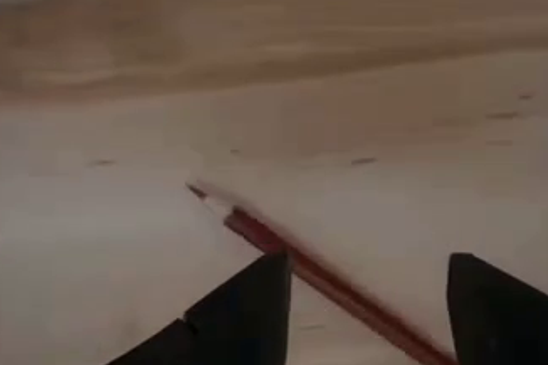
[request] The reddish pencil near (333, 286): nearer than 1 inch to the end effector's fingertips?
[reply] nope
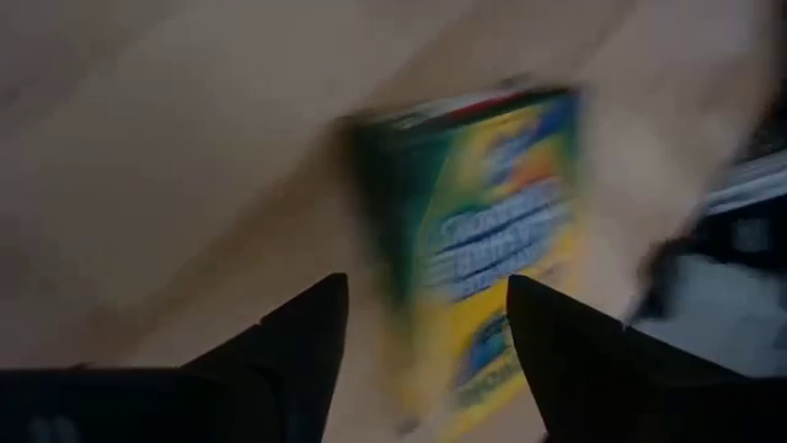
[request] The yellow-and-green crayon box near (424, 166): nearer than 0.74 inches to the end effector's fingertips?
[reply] nope
